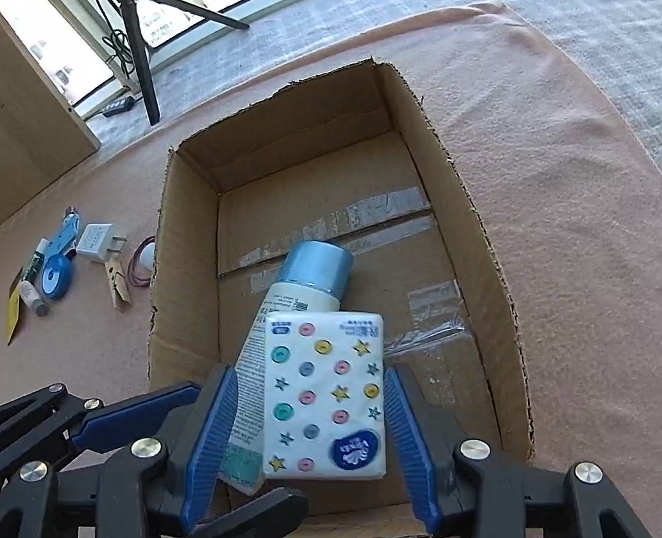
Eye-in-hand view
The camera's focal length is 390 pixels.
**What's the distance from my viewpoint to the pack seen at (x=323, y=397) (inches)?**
6.0 in.

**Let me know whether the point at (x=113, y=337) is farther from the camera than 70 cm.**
No.

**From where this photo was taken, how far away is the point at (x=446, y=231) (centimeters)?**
22.1 cm.

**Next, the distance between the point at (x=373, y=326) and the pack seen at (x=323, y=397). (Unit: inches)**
1.5 in.

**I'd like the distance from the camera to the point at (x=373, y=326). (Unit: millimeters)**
168 mm.

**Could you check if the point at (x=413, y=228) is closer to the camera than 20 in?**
Yes.

